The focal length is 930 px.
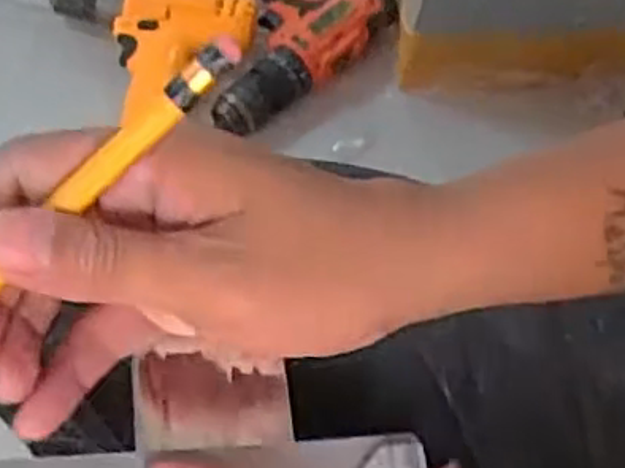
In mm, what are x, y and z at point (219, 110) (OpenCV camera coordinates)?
(-76, -102, 758)

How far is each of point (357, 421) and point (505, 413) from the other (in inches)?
2.27

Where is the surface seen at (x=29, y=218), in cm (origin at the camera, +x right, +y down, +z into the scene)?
(-7.5, -0.4, 24.4)

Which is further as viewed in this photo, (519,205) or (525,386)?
(525,386)

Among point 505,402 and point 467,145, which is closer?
point 505,402

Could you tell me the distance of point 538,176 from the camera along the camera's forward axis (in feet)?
0.988

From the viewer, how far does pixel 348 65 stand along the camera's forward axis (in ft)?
2.586

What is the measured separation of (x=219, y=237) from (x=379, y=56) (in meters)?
0.574

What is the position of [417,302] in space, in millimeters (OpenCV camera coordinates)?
(31, 20, 280)

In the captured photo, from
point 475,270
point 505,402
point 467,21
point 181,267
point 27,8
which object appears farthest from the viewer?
point 27,8

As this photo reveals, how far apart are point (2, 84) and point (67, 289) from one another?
2.239 feet

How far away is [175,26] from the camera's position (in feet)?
2.539

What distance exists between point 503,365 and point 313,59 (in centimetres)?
46.8

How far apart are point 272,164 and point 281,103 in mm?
507

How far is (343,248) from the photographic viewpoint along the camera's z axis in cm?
25.9

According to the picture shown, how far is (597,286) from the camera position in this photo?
321 millimetres

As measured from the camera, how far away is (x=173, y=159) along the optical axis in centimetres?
25.5

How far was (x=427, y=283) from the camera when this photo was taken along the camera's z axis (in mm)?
278

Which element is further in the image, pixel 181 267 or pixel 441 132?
pixel 441 132

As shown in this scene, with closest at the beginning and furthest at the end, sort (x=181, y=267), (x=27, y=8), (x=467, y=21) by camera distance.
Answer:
1. (x=181, y=267)
2. (x=467, y=21)
3. (x=27, y=8)

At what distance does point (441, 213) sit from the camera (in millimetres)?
284

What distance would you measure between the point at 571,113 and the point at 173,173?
624mm

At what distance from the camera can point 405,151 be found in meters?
0.785
